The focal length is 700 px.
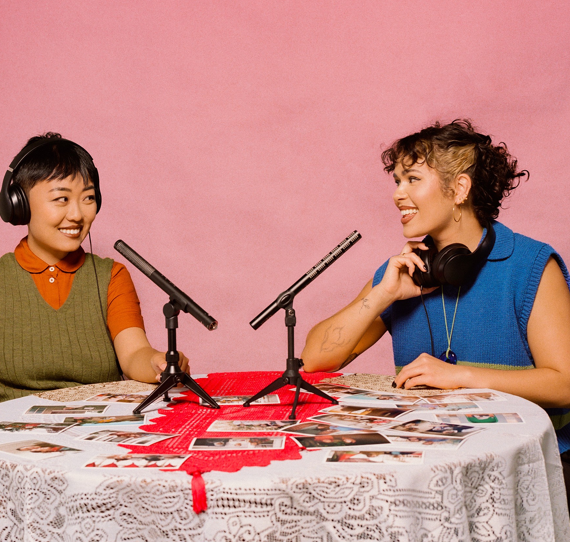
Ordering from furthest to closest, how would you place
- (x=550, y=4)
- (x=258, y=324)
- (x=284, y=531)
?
(x=550, y=4), (x=258, y=324), (x=284, y=531)

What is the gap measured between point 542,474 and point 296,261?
5.39 feet

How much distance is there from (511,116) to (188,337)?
4.88ft

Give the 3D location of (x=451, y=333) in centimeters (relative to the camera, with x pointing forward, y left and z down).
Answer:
(203, -47, 18)

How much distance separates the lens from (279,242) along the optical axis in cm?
276

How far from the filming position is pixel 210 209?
9.04ft

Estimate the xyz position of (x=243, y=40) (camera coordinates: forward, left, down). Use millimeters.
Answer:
(2725, 162, -901)

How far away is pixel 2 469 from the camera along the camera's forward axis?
111 centimetres

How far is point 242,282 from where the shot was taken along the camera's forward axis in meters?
2.78

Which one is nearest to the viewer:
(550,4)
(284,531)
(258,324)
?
(284,531)

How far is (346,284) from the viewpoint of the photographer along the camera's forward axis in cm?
277

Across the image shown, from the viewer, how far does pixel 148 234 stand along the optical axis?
9.01 ft

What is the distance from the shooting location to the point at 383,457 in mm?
1082

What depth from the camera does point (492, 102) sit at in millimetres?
2616

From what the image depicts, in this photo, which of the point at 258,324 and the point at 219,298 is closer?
the point at 258,324

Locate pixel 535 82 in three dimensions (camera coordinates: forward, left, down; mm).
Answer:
(2581, -906, -684)

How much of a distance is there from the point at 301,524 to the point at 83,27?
2309 millimetres

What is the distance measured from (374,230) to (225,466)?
1816 millimetres

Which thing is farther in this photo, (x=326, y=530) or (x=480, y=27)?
(x=480, y=27)

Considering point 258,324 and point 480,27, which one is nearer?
point 258,324

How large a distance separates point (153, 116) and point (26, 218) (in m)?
0.88

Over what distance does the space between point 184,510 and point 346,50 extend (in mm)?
2120

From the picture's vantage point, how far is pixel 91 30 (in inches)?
107
